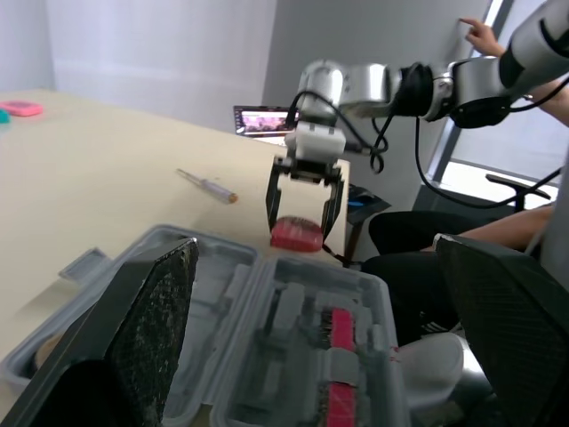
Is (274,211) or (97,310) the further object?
(274,211)

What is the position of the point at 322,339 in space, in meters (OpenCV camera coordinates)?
(0.028, 0.097, 0.271)

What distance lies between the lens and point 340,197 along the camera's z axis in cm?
39.8

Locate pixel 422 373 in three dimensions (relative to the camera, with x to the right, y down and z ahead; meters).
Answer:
(0.146, 0.169, 0.370)

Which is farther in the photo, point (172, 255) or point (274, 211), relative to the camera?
point (274, 211)

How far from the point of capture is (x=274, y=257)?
349 mm

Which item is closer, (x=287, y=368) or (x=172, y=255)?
(x=172, y=255)

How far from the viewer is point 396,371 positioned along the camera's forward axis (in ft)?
0.77

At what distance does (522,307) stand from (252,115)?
98.5 centimetres

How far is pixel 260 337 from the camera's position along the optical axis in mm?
259

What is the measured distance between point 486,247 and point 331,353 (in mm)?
189

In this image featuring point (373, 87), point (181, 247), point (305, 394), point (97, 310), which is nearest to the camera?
point (97, 310)

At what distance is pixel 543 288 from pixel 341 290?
27.0 cm

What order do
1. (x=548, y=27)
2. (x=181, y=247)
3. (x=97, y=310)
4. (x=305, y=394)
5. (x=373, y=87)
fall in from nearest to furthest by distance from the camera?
(x=97, y=310), (x=181, y=247), (x=305, y=394), (x=548, y=27), (x=373, y=87)

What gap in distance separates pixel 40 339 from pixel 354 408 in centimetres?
20.5

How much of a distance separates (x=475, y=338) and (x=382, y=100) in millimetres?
354

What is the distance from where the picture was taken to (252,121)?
3.261ft

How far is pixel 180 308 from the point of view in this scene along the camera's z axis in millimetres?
87

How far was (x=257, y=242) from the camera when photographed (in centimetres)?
39.6

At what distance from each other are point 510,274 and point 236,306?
0.765ft

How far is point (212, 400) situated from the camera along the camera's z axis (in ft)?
0.66

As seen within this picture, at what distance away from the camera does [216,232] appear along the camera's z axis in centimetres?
40.0

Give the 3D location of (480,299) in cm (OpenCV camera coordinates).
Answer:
(4.5, 2.0, 8.1)
